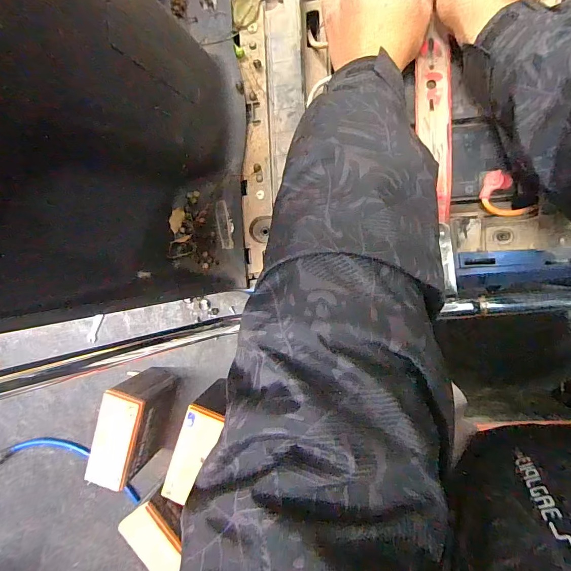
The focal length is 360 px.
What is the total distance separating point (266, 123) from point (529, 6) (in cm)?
25.3

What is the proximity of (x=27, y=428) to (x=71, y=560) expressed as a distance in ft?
1.102

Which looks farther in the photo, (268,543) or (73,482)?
(73,482)

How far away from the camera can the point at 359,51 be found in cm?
32.4

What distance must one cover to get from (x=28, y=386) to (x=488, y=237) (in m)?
0.451

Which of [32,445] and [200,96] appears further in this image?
[32,445]

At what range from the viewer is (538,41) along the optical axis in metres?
0.262

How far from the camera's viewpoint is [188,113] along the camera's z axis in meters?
0.397

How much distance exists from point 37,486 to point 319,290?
1.010m

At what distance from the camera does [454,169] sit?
15.11 inches

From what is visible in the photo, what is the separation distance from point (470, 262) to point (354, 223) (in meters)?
0.226

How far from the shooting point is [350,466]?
0.155 meters

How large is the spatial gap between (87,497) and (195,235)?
2.477 ft

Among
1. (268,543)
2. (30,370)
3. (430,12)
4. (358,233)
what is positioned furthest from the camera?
(430,12)

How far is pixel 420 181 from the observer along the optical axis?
256 millimetres

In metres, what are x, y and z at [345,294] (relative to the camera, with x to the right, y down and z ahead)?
(0.032, 0.005, 0.194)

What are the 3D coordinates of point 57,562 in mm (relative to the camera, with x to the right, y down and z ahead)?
(-541, 657, 867)

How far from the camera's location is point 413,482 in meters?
0.164

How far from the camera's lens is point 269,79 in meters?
0.414

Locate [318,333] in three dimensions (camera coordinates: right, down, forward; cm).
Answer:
(1.6, 2.4, 18.2)

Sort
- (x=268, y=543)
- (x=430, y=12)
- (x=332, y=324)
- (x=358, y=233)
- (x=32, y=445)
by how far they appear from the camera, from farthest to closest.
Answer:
(x=32, y=445) → (x=430, y=12) → (x=358, y=233) → (x=332, y=324) → (x=268, y=543)

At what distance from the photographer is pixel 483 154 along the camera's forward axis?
1.232 ft
